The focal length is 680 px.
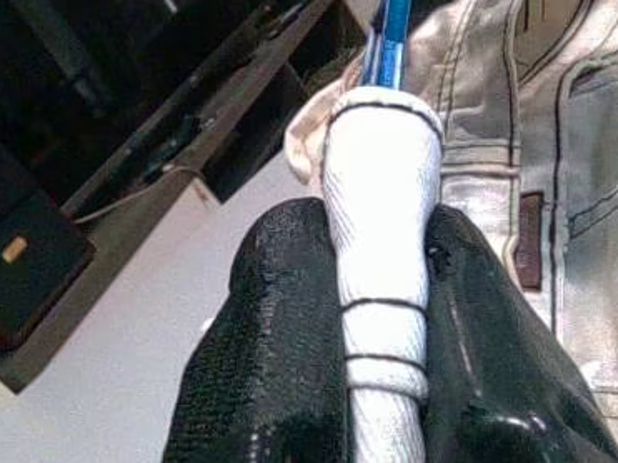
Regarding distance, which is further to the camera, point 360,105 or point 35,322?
point 35,322

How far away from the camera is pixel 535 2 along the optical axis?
295 millimetres

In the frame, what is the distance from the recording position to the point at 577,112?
10.93 inches

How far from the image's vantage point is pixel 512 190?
0.253 m

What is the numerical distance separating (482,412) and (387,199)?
0.092 ft

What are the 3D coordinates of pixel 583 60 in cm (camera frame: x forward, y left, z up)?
(28.7, -11.7, 7.3)

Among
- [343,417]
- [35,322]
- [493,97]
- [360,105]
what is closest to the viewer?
[343,417]

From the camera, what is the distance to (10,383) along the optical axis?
3.381ft

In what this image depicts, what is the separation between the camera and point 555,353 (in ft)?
0.215

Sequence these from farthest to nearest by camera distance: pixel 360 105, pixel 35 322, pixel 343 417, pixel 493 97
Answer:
pixel 35 322
pixel 493 97
pixel 360 105
pixel 343 417

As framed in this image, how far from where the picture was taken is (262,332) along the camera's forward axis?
0.212ft

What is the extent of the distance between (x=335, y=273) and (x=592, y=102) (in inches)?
9.53

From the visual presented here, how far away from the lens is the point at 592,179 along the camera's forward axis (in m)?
0.258

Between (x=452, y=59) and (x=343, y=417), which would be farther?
(x=452, y=59)

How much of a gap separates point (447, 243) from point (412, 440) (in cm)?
2.2

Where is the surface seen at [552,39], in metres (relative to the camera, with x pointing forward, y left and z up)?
(0.294, -0.107, 0.084)

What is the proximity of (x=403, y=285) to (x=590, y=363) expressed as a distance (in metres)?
0.168

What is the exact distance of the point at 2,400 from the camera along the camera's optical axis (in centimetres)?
98.6

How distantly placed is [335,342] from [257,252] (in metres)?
0.016

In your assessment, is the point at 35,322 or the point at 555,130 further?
the point at 35,322

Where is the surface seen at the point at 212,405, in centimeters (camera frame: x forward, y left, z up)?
(6.0, 0.8, -1.5)

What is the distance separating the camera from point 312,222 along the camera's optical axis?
0.081m
